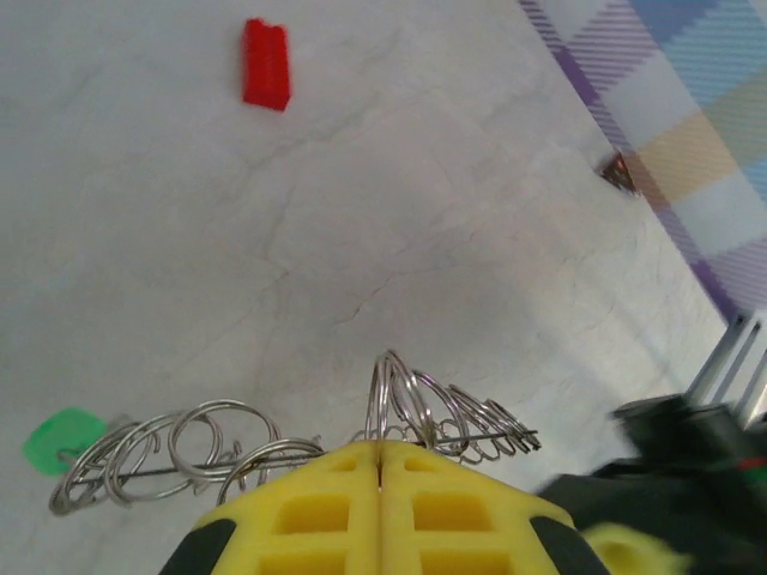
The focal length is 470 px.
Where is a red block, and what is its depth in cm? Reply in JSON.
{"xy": [265, 42], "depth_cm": 34.0}
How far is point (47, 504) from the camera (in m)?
0.210
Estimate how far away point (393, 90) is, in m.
0.423
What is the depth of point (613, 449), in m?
0.396
